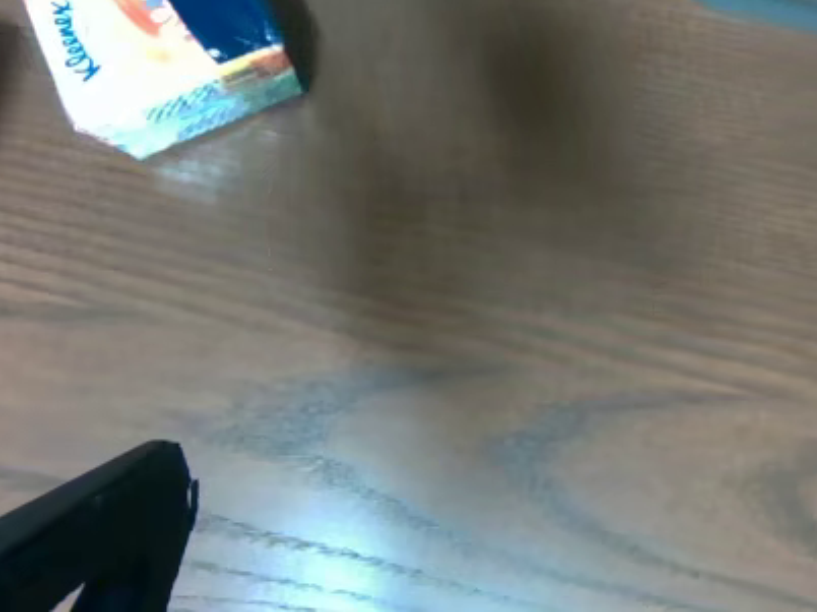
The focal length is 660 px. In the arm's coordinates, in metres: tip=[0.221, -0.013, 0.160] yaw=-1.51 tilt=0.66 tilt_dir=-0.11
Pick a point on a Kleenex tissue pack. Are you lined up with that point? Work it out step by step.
Kleenex tissue pack: at (159, 33)
Spot straight below the gripper: (448, 413)
Offset right in the picture ≈ -0.103 m
Offset up in the picture ≈ 0.126 m
Picture right, in the arm's axes = (cos(yaw), sin(yaw)) = (cos(-1.51), sin(-1.51)) = (0.061, -0.998)
Picture up, in the arm's axes = (-sin(yaw), cos(yaw)) = (0.998, 0.061)
Move = offset right × picture right + offset up × picture up = -0.103 × (0.061, -0.998) + 0.126 × (0.998, 0.061) = (0.119, 0.110) m
Goal = tip + move = (0.221, -0.013) + (0.119, 0.110) = (0.340, 0.097) m
Length of the move = √(0.119² + 0.110²) = 0.162 m
Lined up (within 0.02 m)? 0.162 ≥ 0.02, so no
